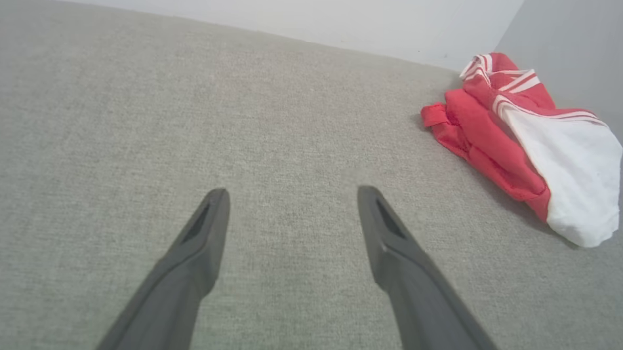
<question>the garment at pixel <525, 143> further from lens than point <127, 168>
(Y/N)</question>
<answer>Y</answer>
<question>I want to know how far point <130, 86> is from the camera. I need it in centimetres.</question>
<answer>From the viewpoint of this photo, point <130, 86> is 25.6 centimetres away.</answer>
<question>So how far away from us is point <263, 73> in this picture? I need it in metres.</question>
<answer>The camera is separated from point <263, 73> by 0.315 metres.</answer>
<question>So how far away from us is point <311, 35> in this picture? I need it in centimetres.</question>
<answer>Looking through the camera, point <311, 35> is about 60.4 centimetres away.</answer>
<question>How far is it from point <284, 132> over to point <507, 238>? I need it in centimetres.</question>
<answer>Measured point to point, point <284, 132> and point <507, 238> are 18.3 centimetres apart.</answer>
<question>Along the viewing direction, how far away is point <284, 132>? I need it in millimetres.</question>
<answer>Point <284, 132> has a depth from the camera of 256 millimetres.</answer>
